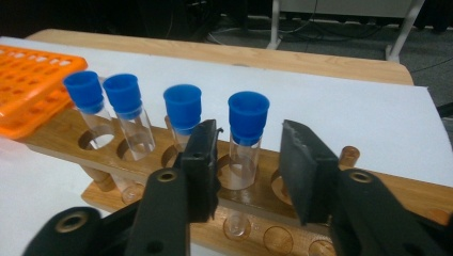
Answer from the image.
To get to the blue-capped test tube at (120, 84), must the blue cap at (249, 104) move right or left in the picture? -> left
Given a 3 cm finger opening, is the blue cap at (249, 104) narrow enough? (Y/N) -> Y.
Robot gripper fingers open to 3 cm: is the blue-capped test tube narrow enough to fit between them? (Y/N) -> Y.
